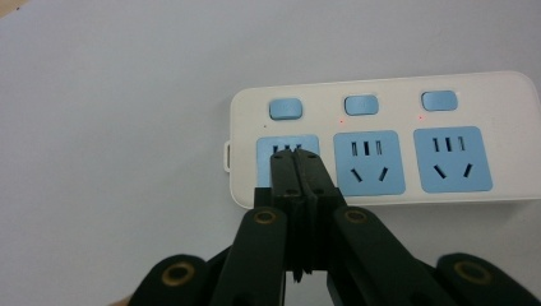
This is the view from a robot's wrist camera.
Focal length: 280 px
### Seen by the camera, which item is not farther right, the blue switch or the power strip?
the blue switch

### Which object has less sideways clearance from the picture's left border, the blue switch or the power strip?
the blue switch

